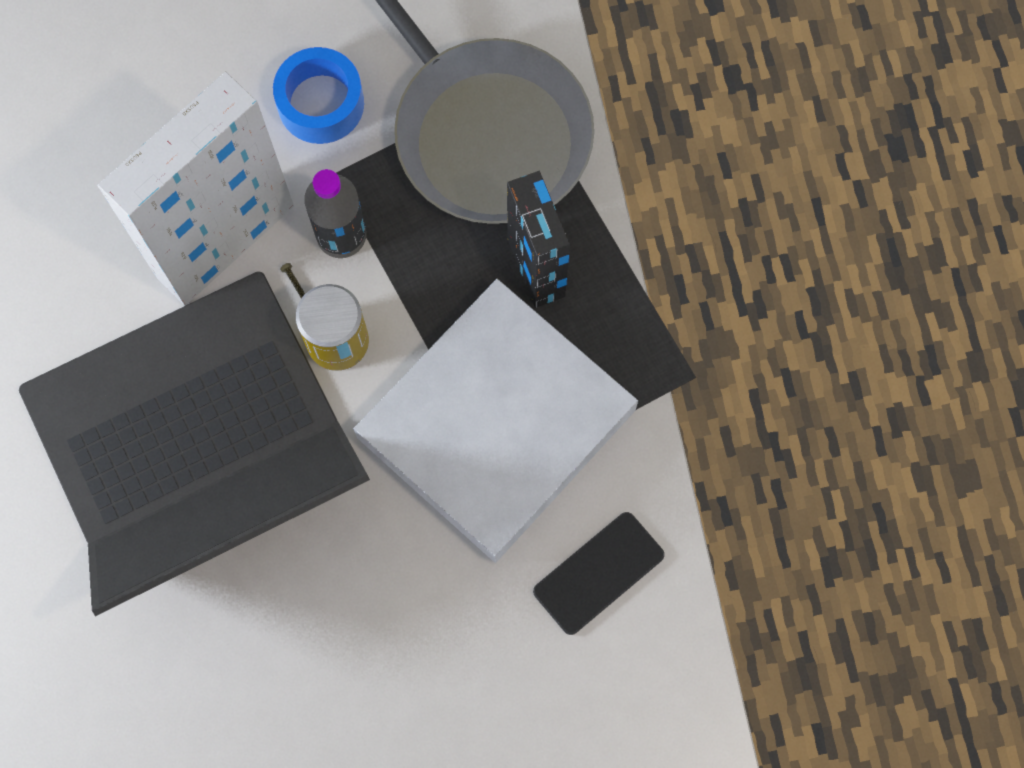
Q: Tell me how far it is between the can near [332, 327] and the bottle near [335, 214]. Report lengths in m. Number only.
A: 0.13
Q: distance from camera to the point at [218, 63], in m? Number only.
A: 2.11
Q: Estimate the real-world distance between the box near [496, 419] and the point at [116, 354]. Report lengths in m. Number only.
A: 0.46
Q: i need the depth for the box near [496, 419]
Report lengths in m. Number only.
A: 1.93
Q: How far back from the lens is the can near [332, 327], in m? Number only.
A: 1.90
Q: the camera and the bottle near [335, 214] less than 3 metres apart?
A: yes
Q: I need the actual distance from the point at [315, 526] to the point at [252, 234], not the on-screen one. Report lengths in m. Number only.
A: 0.36
